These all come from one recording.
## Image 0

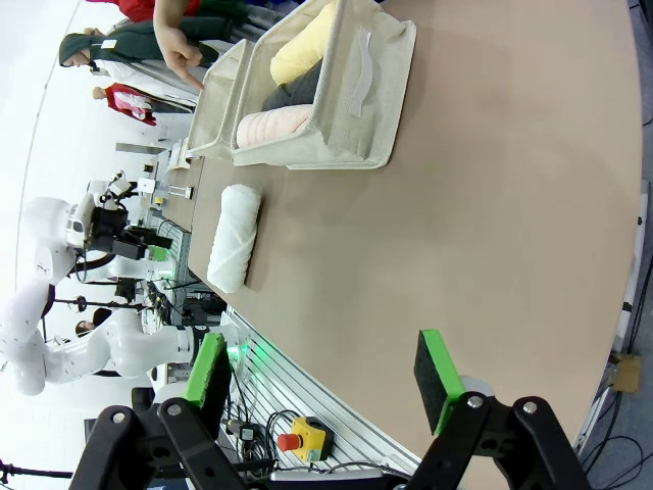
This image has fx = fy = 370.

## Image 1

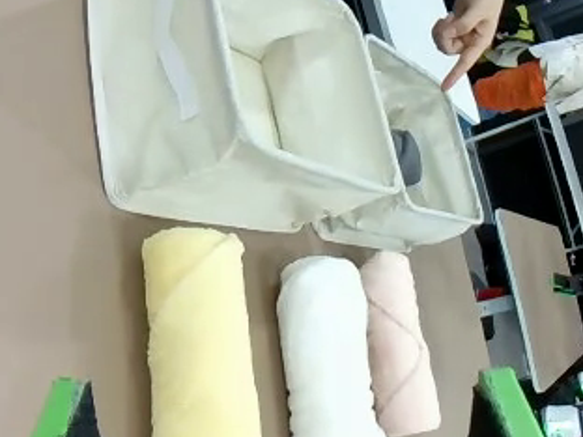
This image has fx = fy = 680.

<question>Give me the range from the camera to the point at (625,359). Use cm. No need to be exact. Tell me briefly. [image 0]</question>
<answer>That's 84 centimetres.</answer>
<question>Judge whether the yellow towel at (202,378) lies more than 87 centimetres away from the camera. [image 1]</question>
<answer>no</answer>
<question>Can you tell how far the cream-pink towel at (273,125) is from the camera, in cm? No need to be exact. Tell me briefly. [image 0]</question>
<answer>It's roughly 50 centimetres from the lens.</answer>
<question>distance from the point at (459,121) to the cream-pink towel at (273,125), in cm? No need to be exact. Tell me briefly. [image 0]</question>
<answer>Around 26 centimetres.</answer>
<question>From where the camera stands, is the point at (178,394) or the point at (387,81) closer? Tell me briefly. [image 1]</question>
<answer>The closer one is the point at (178,394).</answer>
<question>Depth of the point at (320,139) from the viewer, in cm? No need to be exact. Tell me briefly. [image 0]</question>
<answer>Its depth is about 40 centimetres.</answer>
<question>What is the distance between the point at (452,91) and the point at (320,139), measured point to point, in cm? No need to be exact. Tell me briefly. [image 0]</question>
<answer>My estimate is 16 centimetres.</answer>
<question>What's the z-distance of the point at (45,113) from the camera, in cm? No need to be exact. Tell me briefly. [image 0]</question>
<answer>I'd say 355 centimetres.</answer>
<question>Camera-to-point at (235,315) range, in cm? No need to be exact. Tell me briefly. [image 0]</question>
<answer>The point at (235,315) sits about 116 centimetres away.</answer>
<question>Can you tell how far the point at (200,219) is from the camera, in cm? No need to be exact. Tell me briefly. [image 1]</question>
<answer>Looks like 59 centimetres.</answer>
